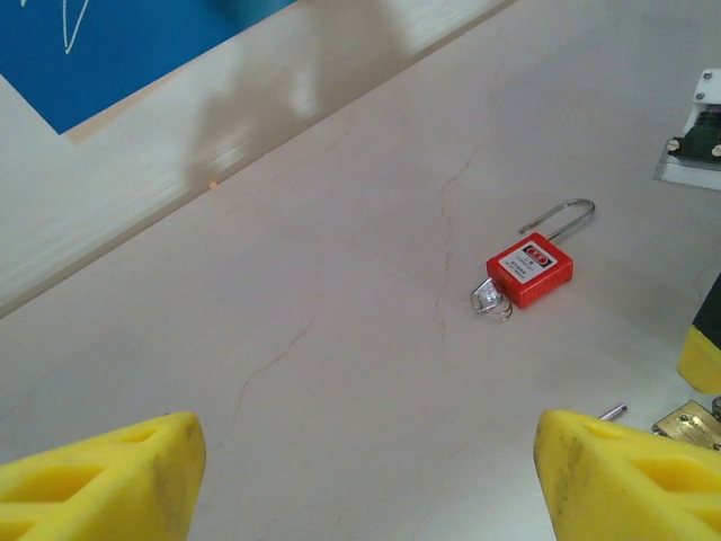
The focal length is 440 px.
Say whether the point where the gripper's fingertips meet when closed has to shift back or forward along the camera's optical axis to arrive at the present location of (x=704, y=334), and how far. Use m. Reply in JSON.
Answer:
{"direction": "forward", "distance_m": 0.092}

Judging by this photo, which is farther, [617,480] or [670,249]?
[670,249]

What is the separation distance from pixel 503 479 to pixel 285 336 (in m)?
0.193

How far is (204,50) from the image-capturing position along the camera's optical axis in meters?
0.488

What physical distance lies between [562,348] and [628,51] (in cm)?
36.4

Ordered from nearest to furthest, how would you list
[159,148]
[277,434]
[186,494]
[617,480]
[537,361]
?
[617,480], [186,494], [537,361], [277,434], [159,148]

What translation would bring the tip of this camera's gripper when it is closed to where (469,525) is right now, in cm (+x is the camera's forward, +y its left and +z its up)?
(14.3, -5.7, -10.3)

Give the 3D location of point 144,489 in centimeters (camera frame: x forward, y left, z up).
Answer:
(7.2, 3.6, -3.6)

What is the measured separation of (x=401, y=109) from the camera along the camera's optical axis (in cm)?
52.8

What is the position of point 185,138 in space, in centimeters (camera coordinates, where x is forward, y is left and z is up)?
(53.0, 21.1, 15.9)

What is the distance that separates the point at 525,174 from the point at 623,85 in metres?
0.150

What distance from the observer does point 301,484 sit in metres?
0.280

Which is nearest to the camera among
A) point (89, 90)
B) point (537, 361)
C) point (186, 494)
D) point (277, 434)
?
point (186, 494)

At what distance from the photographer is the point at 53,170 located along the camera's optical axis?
1.586 ft

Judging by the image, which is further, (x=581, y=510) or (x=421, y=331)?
(x=421, y=331)

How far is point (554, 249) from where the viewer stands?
30.8 cm

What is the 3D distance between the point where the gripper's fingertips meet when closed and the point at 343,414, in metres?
0.219

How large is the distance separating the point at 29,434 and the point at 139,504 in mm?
417

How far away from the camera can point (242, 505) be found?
0.283 metres

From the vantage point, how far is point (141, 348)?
0.408 metres

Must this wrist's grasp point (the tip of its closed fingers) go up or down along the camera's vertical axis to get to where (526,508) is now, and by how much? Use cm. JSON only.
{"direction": "down", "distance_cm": 9.2}

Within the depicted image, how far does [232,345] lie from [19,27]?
35.8 centimetres

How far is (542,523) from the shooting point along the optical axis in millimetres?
227

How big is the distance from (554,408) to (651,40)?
0.425 metres

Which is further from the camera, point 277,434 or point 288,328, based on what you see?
point 288,328

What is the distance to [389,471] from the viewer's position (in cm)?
26.8

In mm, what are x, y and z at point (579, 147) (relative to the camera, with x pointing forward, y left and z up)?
(394, -195, 110)
